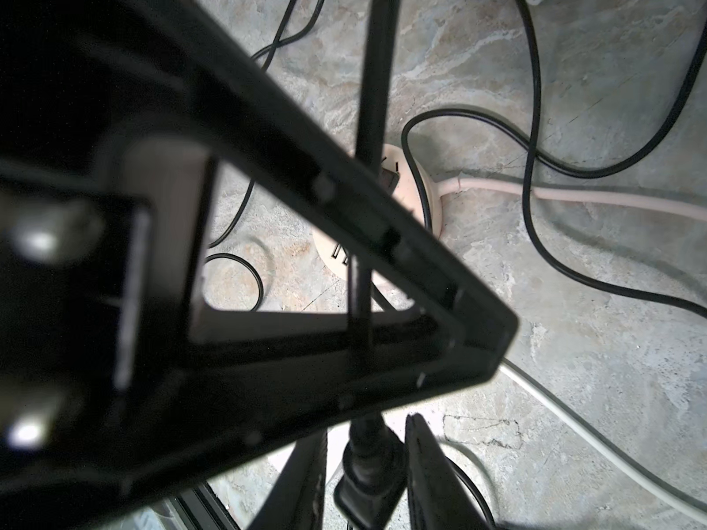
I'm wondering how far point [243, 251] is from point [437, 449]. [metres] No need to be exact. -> 0.31
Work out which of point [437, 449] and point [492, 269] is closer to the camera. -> point [437, 449]
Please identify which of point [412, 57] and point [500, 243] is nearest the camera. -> point [500, 243]
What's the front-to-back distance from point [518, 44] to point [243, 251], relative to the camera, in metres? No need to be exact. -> 0.12
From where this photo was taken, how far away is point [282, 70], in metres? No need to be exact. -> 0.33
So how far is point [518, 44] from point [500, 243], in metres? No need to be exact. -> 0.14
